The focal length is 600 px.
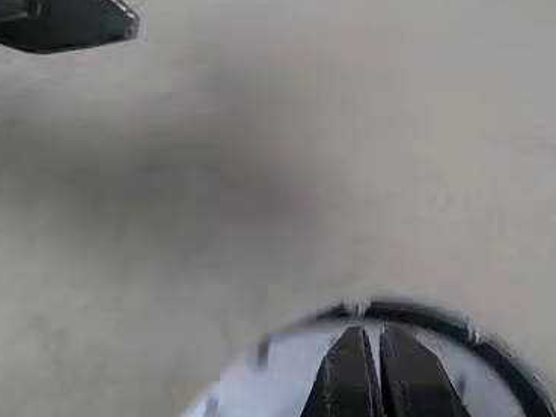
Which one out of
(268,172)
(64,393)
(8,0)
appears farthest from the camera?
(268,172)

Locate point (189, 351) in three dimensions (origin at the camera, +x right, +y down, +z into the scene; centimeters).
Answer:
(-2.6, 4.2, 17.2)

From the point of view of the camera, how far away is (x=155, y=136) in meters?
0.239

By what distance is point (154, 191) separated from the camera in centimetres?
21.9

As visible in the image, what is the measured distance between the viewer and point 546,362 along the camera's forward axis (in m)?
0.154

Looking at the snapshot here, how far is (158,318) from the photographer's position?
18.2 cm

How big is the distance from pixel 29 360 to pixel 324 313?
0.292 ft

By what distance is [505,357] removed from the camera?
0.510ft

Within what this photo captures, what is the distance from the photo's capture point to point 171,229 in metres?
0.206

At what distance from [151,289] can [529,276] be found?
0.383 feet

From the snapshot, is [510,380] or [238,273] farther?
[238,273]

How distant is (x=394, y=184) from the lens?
0.681 ft

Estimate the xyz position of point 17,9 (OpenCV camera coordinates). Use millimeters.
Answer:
(-55, -42, 133)

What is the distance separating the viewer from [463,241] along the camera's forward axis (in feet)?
0.614

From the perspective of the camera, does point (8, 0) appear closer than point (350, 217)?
Yes

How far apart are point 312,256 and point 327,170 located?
39 millimetres

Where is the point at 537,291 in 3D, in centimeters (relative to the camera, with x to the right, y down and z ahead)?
(7.7, 2.4, 17.1)

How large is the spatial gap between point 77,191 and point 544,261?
0.537 ft

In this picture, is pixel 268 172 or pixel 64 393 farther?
pixel 268 172

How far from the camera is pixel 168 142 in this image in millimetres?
236

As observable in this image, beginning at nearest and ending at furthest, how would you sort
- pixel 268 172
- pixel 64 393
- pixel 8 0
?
pixel 8 0 < pixel 64 393 < pixel 268 172

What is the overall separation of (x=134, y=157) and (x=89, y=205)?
26 millimetres

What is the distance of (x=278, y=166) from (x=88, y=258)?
0.240 ft
